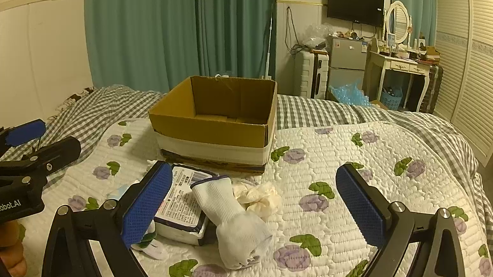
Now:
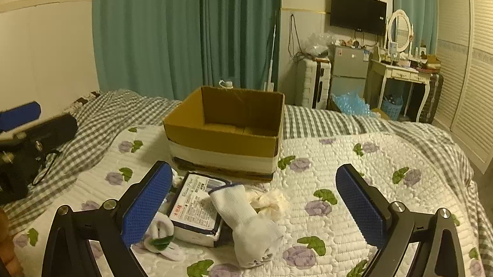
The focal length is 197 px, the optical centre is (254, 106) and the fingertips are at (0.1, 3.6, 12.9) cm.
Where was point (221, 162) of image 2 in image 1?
[210, 153]
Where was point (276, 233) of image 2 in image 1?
[263, 233]
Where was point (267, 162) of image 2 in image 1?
[257, 153]
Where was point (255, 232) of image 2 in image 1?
[240, 231]
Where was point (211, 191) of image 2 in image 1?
[193, 184]
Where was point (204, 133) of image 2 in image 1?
[192, 122]
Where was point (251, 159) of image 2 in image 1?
[241, 149]
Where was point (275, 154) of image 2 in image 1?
[266, 144]
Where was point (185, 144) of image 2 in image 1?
[172, 136]
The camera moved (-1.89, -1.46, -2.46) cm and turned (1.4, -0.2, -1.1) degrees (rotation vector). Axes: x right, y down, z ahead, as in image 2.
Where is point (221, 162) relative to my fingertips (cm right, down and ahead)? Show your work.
In image 1: (210, 153)
Lens distortion: too large to triangulate
Estimated depth ≈ 35.2 cm
Right of the camera ≈ -6.2 cm
Down from the camera ≈ 10.4 cm
Offset = (right, down, depth) - fingertips = (-6.2, 10.4, 35.2) - (0.1, 3.6, 12.9) = (-6.3, 6.8, 22.3) cm
If I closed now, would that point be between the fingertips? no
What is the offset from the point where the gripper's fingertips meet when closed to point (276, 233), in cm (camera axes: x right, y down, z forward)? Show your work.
In image 1: (263, 233)
Lens distortion: too large to triangulate
Estimated depth ≈ 20.6 cm
Right of the camera ≈ 2.7 cm
Down from the camera ≈ 15.8 cm
Offset = (right, down, depth) - fingertips = (2.7, 15.8, 20.6) - (0.1, 3.6, 12.9) = (2.6, 12.2, 7.7) cm
If I closed now, would that point be between the fingertips? no
